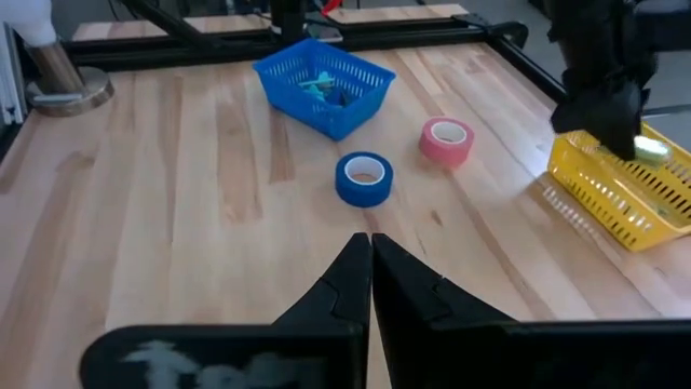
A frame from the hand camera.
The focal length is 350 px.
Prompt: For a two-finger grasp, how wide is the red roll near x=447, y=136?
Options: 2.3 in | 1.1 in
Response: 2.3 in

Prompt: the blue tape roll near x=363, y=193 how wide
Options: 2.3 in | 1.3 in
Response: 2.3 in

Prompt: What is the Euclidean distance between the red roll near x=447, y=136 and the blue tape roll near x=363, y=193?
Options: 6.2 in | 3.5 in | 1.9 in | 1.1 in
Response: 6.2 in

